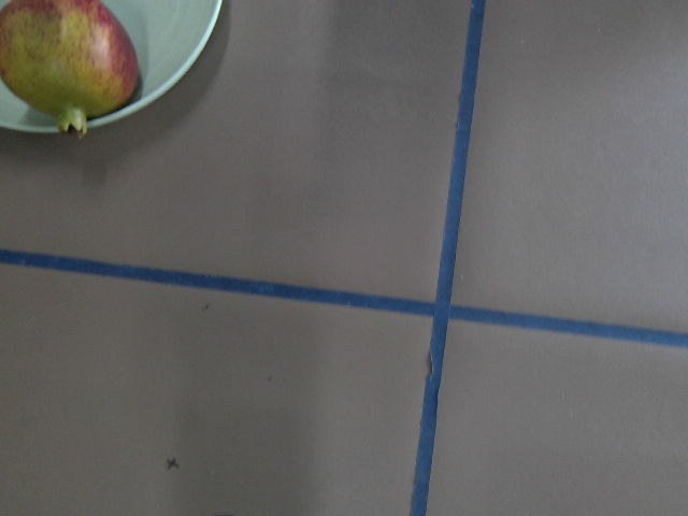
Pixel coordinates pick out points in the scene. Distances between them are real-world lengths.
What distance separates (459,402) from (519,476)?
6.3 cm

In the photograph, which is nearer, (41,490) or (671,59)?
(41,490)

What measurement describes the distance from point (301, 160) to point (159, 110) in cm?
10.6

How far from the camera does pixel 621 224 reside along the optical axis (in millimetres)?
346

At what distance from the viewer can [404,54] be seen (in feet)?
1.161

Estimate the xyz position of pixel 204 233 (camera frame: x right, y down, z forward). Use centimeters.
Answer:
(-9.7, -1.6, 34.4)

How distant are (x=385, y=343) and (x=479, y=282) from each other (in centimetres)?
7.8

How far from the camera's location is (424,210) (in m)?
0.346

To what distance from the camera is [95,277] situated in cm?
34.2

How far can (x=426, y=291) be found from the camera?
34.2 centimetres

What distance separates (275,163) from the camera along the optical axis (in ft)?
1.141

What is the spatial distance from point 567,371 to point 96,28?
36.8 cm

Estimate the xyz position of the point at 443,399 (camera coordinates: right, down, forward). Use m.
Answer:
(0.066, 0.097, 0.337)

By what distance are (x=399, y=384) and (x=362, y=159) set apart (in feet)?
0.515

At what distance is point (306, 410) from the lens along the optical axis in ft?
1.103

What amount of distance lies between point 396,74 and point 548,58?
110 millimetres

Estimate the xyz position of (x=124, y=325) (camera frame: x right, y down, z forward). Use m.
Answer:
(-0.151, 0.047, 0.339)

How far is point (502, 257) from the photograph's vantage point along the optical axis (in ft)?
1.128

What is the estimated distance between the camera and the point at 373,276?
1.124ft
